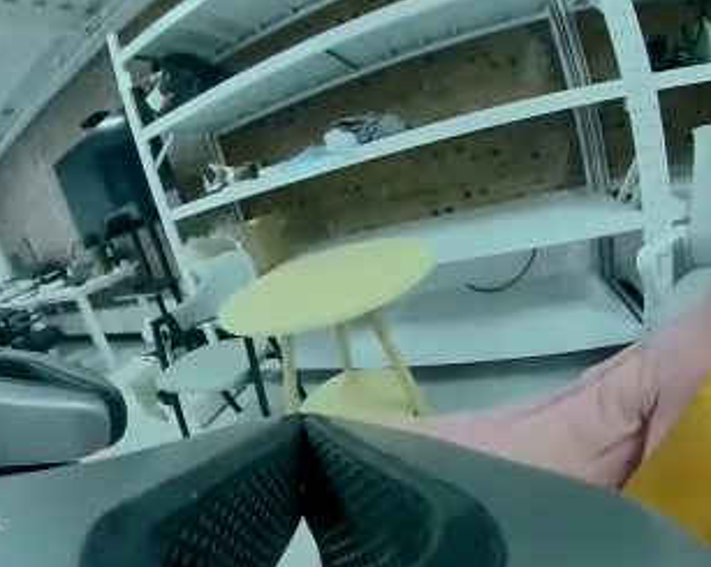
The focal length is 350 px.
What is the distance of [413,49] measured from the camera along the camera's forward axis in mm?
1501

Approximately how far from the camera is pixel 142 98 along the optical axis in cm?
141.8

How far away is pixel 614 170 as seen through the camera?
147.9 cm

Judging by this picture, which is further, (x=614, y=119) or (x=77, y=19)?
(x=77, y=19)

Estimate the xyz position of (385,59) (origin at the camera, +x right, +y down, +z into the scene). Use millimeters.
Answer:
(176, -1111, 1552)

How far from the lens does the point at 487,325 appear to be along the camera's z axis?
155.0 cm

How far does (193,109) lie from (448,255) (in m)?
1.214

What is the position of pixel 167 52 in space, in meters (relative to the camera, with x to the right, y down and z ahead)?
(-0.951, -1.202, 1.425)

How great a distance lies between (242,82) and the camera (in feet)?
3.908

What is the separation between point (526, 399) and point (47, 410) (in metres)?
1.495

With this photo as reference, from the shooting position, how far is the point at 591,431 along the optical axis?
0.385 meters

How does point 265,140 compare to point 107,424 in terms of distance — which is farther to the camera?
point 265,140

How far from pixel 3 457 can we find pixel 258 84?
149.5 centimetres

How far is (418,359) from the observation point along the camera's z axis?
1472 millimetres

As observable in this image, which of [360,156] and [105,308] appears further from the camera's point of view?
[105,308]

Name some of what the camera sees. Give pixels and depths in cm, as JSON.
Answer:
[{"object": "round yellow wooden table", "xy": [327, 285], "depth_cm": 88.3}]

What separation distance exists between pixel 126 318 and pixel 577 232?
3677 mm

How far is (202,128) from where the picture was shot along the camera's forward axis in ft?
5.759
